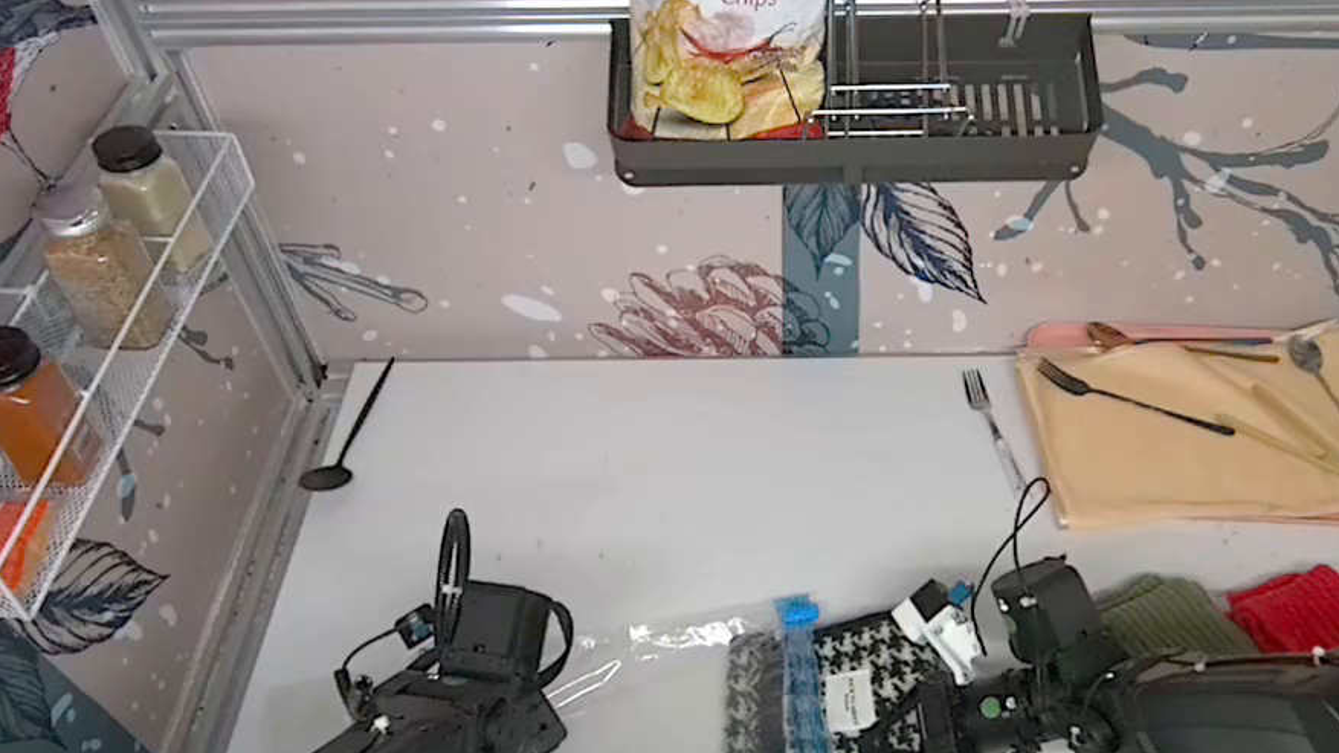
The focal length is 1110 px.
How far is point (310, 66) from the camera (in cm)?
102.2
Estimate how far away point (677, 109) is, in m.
0.89
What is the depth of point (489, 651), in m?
0.74
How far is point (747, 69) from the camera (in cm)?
86.7
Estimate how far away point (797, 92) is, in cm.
90.5
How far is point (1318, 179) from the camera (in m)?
1.14
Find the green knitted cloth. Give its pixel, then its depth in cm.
(1168, 623), 96.7 cm
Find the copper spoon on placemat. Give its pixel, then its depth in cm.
(1109, 338), 124.0 cm
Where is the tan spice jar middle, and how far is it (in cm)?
(110, 286), 77.0 cm
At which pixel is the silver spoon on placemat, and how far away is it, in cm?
(1304, 350), 122.8 cm
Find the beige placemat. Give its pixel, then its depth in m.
(1306, 425), 1.167 m
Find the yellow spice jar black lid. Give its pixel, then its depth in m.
(130, 164), 0.810 m
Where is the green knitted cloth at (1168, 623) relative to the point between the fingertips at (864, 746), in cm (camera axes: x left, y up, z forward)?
-27.0, 9.0, 6.4
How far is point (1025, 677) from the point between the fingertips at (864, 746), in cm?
15.3
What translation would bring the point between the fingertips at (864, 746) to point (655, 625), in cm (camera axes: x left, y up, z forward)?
18.1, 8.3, 9.7
